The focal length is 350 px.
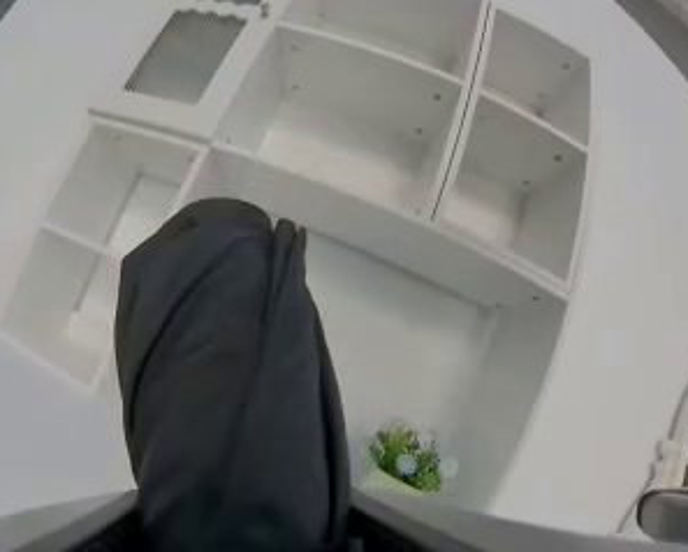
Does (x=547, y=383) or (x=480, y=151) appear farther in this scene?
(x=480, y=151)

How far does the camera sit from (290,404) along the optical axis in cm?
9.7

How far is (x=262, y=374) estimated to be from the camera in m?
0.098

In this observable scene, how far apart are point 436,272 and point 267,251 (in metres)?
0.693

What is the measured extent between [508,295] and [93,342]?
0.940 m

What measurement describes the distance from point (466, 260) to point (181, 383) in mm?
627

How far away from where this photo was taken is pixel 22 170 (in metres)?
0.778

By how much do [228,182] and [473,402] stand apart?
713 mm

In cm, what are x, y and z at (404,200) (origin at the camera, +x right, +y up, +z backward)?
(14.6, 18.0, -86.1)

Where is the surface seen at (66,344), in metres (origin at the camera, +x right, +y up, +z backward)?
(-0.636, -0.148, -0.630)

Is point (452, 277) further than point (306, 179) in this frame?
Yes

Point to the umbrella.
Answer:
[225,432]

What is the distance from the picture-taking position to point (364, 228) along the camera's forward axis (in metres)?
0.708

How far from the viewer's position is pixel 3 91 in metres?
0.830

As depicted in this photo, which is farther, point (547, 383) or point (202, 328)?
point (547, 383)

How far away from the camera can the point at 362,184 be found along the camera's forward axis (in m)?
0.861

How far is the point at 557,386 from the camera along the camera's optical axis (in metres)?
0.829

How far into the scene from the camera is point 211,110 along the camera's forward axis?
0.582m
